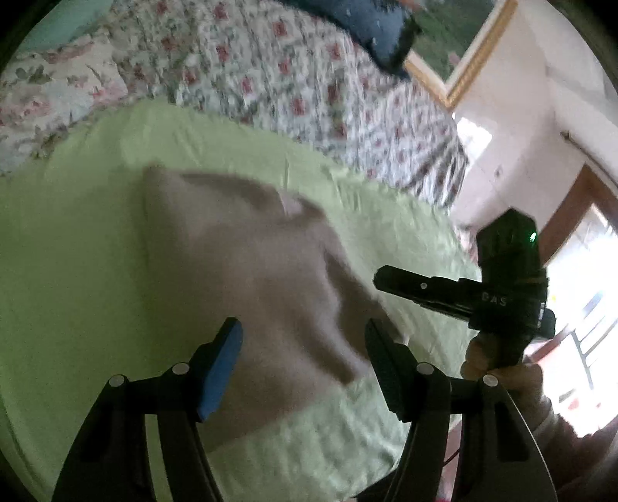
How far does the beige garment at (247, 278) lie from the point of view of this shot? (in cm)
22.0

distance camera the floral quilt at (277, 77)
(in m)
0.445

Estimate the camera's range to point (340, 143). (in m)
0.638

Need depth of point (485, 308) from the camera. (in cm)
10.6

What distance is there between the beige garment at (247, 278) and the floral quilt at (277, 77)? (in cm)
50.6

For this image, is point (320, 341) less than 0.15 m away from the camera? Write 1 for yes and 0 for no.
0

